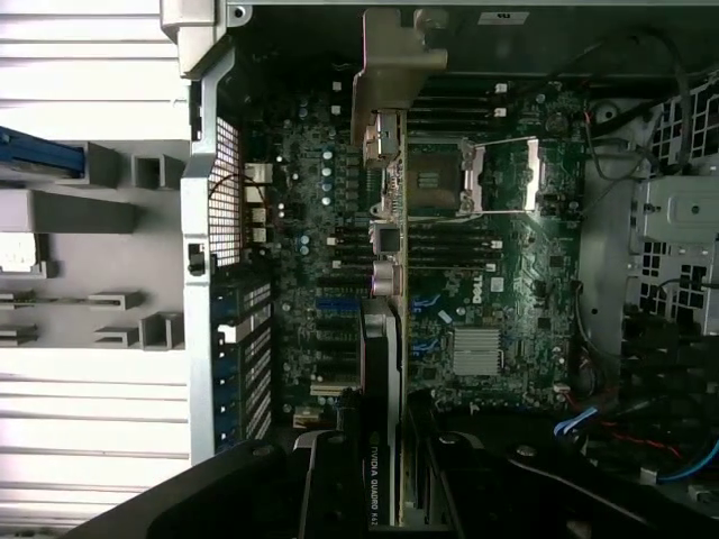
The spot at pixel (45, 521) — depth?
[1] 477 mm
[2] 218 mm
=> 1
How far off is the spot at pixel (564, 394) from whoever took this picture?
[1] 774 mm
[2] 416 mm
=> 2
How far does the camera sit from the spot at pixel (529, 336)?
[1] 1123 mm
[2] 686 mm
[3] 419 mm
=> 3
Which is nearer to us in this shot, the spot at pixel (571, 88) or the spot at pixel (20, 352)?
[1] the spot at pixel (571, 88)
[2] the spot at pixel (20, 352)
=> 1
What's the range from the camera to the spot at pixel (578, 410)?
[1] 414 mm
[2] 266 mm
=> 1
